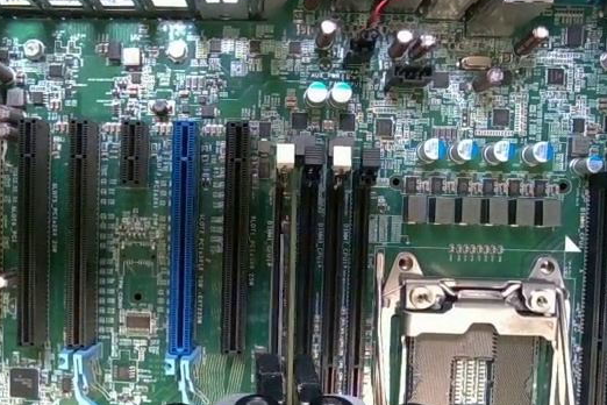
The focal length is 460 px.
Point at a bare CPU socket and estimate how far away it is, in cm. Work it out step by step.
Pixel: (477, 361)
Edge pixels: (405, 345), (552, 349)
Size in the image = sqrt((552 - 405)^2 + (349 - 345)^2) = 147 px
True size: about 5.8 cm
Distance = focal length * true size / size in the image = 460 * 5.8 / 147 = 18.1 cm
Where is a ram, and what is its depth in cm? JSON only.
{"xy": [287, 258], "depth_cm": 18.1}
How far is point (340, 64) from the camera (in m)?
0.181
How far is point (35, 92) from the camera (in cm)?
18.3
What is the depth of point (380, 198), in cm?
18.1
